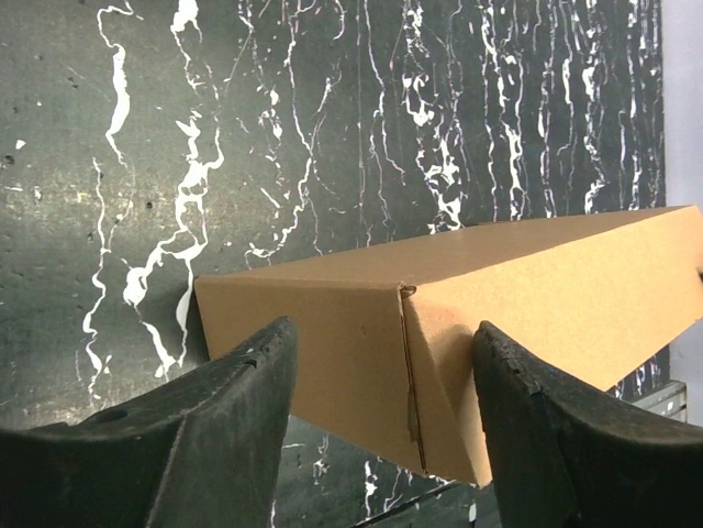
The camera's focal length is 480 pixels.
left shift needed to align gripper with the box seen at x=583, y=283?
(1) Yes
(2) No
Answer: 2
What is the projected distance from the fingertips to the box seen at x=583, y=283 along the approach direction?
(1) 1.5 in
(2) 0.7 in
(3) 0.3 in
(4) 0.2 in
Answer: 1
